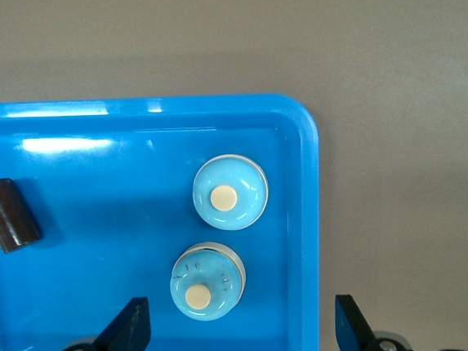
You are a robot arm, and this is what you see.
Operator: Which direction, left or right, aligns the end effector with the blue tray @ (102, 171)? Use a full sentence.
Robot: From the hand's current position, the blue tray @ (102, 171) is to the left.
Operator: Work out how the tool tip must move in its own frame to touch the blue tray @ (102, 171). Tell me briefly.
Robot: You'd move 13.2 cm left, 6.0 cm up and 12.6 cm forward.
